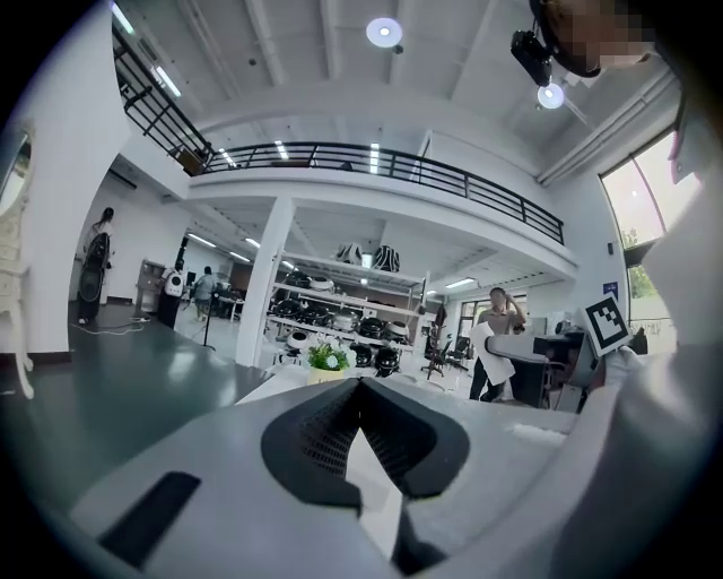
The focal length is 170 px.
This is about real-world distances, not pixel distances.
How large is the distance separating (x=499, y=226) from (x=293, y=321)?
314.7cm

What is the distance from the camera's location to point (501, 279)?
152.64 inches

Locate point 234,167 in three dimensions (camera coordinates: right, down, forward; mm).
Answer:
(-2475, -2415, 2466)

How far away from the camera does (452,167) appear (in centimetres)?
229.5

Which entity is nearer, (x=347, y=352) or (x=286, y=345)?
(x=347, y=352)

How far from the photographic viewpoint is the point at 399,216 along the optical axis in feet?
6.87

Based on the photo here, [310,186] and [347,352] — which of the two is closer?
[347,352]

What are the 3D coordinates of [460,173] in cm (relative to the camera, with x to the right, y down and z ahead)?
(167.6, -196.8, 229.6)

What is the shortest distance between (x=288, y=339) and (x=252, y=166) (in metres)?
3.10

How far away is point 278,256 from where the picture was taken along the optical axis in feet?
6.83

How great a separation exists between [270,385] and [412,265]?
4221 millimetres

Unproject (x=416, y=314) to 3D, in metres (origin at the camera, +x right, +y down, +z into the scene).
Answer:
(0.677, 0.296, 2.002)

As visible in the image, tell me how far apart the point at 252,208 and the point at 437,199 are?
3406 millimetres

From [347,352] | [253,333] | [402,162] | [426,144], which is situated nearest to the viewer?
[347,352]

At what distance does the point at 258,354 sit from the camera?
6.583 ft

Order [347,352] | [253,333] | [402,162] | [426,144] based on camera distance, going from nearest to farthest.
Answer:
[347,352]
[253,333]
[402,162]
[426,144]

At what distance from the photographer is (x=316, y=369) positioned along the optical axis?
52.5 cm

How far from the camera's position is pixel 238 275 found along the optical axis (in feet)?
18.77

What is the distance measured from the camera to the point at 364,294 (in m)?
6.95

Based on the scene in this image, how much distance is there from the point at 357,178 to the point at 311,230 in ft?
6.41

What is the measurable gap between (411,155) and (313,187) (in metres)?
1.71

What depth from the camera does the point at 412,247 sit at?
10.951 ft

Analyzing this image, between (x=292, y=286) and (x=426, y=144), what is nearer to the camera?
(x=292, y=286)
